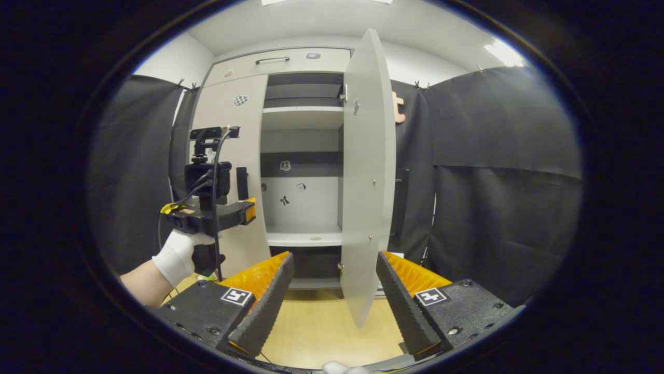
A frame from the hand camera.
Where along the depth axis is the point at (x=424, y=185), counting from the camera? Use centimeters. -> 103.3
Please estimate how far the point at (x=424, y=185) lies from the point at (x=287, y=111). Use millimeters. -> 1005
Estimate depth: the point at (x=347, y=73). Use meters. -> 0.349
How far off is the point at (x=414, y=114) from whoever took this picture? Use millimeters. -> 959
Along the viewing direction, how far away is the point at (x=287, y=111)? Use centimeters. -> 41.8
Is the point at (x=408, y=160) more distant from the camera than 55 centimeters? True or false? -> true
